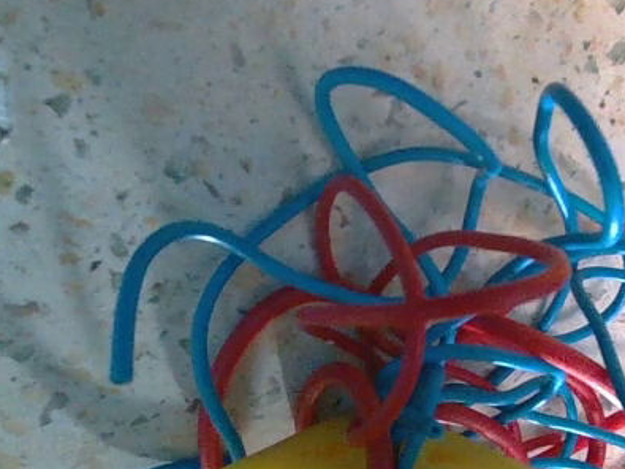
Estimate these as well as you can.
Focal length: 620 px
Which is the more faraway one, the spot at column 35, row 15 or the spot at column 413, row 217?
Options: the spot at column 35, row 15 | the spot at column 413, row 217
Answer: the spot at column 413, row 217
depth from camera for the spot at column 62, row 338
Options: 0.16 m | 0.08 m
Answer: 0.08 m
Could you estimate how far the spot at column 380, row 392 is from the camera?
Options: 0.08 m | 0.15 m | 0.05 m
Answer: 0.08 m
How far would I have to move to get from the spot at column 413, row 217 to the spot at column 594, row 54 in a straight line?
Options: 0.04 m | 0.06 m
Answer: 0.04 m
Length of the straight line joining the spot at column 114, row 211 and the spot at column 336, row 7?
Options: 0.02 m | 0.03 m
Answer: 0.03 m
